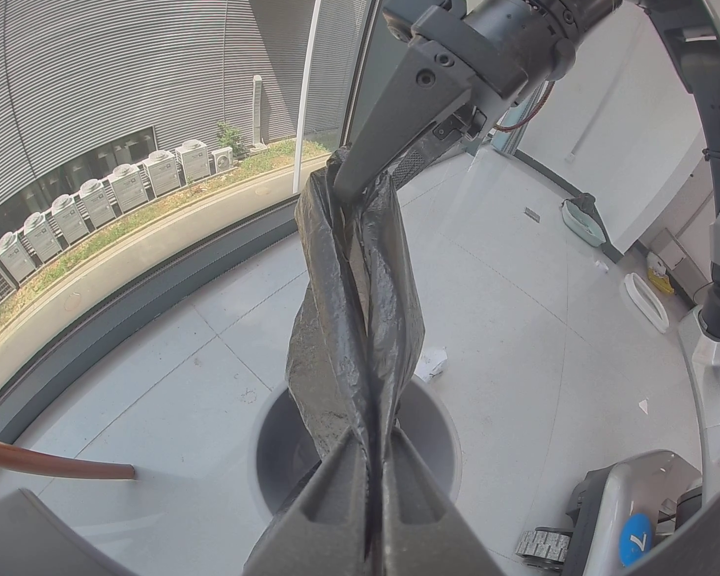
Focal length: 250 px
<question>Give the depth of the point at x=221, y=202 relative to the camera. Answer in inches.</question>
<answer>23.2 inches</answer>
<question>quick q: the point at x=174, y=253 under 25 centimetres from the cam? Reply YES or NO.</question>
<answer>NO</answer>
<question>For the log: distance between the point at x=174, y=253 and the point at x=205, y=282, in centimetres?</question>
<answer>10.8 centimetres</answer>
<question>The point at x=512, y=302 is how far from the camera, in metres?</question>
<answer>0.802 metres</answer>
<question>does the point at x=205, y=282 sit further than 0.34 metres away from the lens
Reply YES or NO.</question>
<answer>YES</answer>
